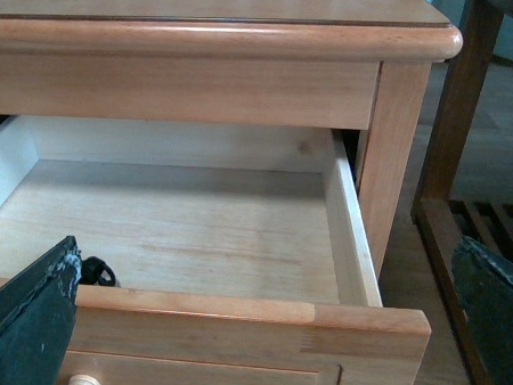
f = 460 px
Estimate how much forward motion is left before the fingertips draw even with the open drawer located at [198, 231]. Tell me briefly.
25.7 cm.
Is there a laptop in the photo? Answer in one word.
No
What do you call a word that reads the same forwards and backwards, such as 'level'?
A word that reads the same in both directions is called a palindrome.
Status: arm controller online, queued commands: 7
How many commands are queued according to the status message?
7 commands
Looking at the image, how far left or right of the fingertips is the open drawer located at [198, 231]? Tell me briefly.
Just about 3.0 cm to the left.
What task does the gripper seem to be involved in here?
It seems to be opening or closing a wooden drawer.
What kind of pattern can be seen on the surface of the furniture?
Wood grain
